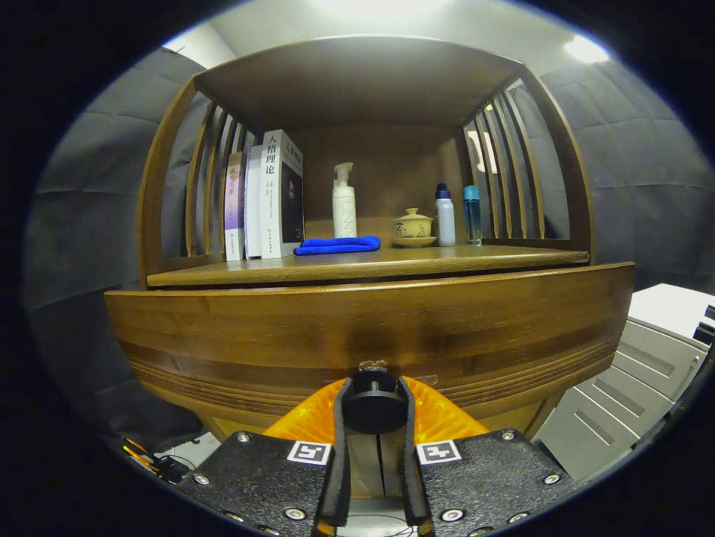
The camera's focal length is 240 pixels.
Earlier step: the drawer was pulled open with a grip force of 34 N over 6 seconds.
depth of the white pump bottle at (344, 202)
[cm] approx. 43.6 cm
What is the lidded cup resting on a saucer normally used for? Brewing and drinking tea
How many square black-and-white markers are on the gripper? There are two square markers on the gripper.
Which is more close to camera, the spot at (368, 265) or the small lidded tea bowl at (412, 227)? the spot at (368, 265)
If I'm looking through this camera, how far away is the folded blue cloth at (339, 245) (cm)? approx. 40.3 cm
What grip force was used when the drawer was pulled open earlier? The grip force used was 34 N.
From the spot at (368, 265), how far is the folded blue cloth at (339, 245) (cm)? approx. 21.4 cm
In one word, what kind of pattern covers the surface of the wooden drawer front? Grain
